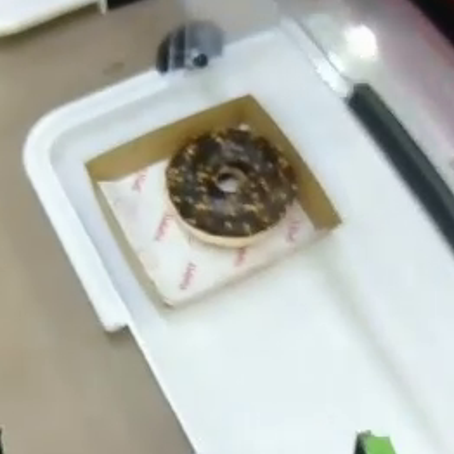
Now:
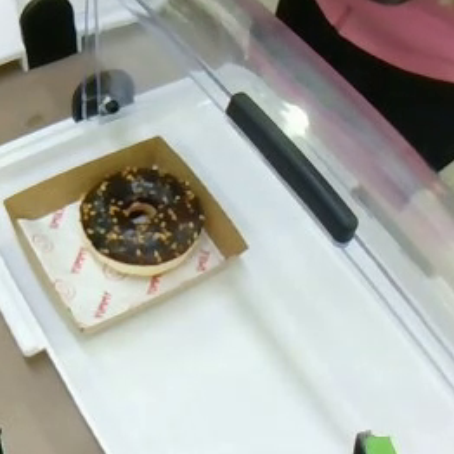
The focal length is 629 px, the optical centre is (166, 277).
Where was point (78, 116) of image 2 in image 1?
[163, 69]
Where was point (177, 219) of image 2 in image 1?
[269, 189]
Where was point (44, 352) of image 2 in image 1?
[126, 328]
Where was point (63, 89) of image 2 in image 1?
[146, 36]
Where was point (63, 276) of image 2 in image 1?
[146, 244]
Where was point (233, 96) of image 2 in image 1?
[354, 85]
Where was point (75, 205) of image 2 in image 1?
[159, 166]
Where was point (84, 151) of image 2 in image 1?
[170, 109]
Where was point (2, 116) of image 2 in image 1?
[79, 65]
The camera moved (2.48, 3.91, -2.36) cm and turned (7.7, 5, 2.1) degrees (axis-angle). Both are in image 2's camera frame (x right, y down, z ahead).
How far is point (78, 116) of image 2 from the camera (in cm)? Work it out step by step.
In image 1: (163, 69)
Lens distortion: too large to triangulate
Estimated depth ≈ 50.9 cm
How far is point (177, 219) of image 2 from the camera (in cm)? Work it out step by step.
In image 1: (269, 189)
Lens distortion: small
Without the rotation = (269, 189) rotated by (-7.7, -5, -2.1) degrees = (211, 272)
Disparity in y = 272 - 219 = 53 px
Pixels from centre = 272 - 277 = -5 px
Depth = (focal length × move down - pixels from centre × move ahead) / disparity = (629 × 3.91 - (-5) × (-2.36)) / 53 = (2459.39 - 11.8) / 53 = 2447.59 / 53 = 46.2 cm
